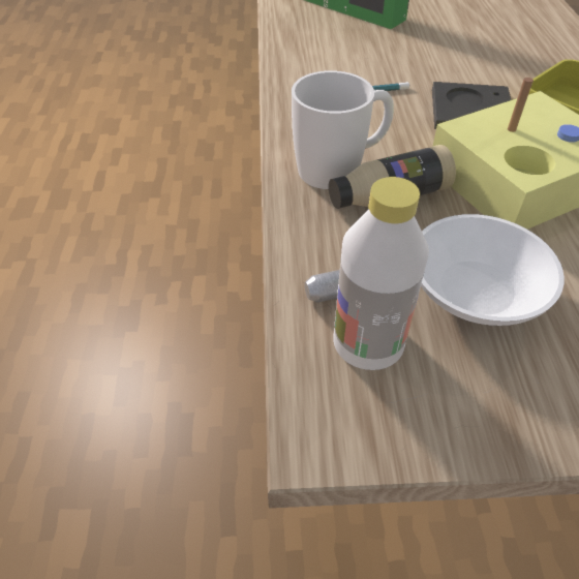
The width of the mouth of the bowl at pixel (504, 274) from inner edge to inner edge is 11.5 cm.
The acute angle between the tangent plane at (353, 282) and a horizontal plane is 90 deg.
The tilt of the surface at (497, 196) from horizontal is 90 deg.
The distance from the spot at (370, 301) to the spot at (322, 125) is 22.0 cm.
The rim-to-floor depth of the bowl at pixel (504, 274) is 3.0 cm.
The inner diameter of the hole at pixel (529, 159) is 4.8 cm.
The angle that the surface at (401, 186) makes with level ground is 0 deg.
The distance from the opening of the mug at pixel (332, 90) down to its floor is 9.0 cm.
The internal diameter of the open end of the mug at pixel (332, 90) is 7.4 cm.
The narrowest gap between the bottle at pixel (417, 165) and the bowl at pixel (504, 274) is 6.2 cm.
